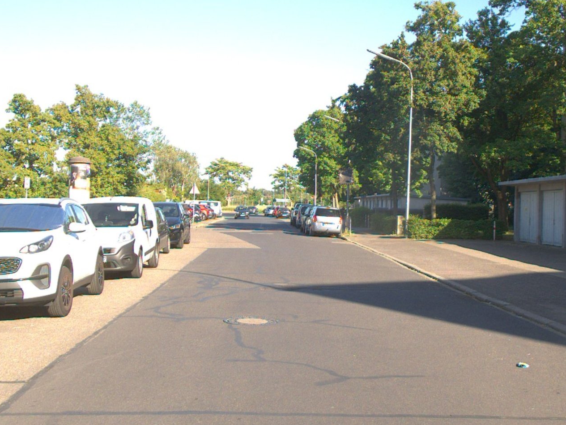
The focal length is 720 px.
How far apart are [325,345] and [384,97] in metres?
30.1

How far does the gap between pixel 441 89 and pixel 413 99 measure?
1.52m

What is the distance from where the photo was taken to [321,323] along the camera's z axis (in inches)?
382

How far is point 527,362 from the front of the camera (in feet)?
24.4

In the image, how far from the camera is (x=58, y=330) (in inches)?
356

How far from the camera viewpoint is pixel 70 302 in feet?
34.0

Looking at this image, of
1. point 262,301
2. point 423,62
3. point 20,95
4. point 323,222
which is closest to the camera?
point 262,301

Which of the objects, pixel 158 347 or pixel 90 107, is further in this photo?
pixel 90 107

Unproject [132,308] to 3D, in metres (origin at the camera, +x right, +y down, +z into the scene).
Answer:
(-2.27, 1.38, 10.98)

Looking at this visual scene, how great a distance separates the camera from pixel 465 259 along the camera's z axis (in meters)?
23.2

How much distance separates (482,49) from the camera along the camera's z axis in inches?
1635

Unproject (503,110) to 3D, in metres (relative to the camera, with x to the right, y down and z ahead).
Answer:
(11.91, -5.25, 38.70)

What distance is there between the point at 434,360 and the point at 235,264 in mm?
12151

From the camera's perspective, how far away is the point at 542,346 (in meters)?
8.54

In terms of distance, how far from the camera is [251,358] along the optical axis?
7.37m

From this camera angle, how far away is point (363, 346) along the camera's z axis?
8.22 metres

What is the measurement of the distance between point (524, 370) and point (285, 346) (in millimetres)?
2534

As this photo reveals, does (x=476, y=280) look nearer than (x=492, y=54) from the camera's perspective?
Yes

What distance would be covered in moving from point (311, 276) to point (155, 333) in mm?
8048

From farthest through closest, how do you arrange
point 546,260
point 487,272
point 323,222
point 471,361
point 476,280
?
point 323,222 > point 546,260 > point 487,272 > point 476,280 > point 471,361

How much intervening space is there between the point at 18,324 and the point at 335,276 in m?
8.62

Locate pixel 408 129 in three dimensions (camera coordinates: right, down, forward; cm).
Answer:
(743, -470, 4268)

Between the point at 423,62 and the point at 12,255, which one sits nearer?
the point at 12,255
